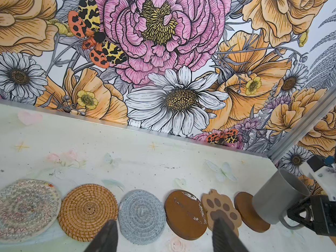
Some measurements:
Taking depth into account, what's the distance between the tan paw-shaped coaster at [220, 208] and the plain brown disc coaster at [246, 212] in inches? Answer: 3.3
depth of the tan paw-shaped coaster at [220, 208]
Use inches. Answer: 19.3
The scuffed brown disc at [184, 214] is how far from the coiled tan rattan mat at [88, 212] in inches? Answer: 8.2
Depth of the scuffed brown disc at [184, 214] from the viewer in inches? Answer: 16.7
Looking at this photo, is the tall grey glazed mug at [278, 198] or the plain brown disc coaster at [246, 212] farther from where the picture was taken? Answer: plain brown disc coaster
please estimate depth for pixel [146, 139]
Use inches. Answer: 23.1
